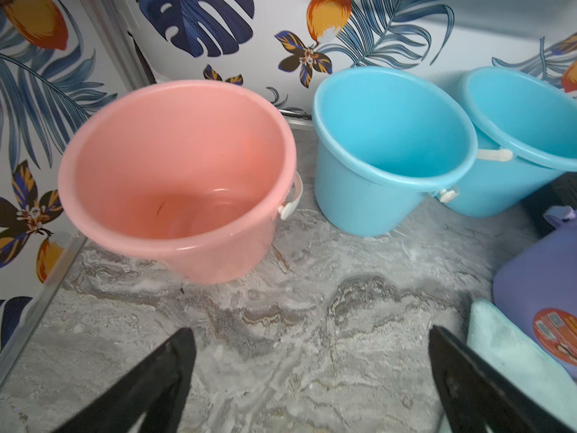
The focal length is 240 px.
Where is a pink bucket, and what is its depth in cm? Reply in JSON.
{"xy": [178, 175], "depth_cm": 34.7}
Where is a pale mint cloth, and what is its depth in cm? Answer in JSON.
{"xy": [497, 340], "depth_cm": 32.3}
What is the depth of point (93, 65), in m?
0.39
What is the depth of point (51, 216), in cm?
35.0
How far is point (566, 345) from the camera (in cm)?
27.8
